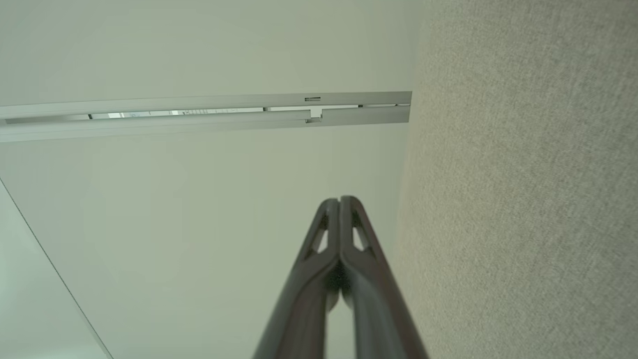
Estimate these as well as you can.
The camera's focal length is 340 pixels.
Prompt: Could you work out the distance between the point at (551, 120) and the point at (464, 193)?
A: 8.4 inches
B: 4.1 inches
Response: B: 4.1 inches

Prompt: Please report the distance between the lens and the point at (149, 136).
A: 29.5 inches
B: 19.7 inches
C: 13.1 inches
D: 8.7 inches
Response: A: 29.5 inches

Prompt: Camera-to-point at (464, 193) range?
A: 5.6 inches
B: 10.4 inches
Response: B: 10.4 inches

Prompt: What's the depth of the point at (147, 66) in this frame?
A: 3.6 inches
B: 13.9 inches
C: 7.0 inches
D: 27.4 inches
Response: D: 27.4 inches

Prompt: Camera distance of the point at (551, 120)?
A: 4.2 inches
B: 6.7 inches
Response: B: 6.7 inches

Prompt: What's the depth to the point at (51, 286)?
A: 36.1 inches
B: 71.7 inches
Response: A: 36.1 inches

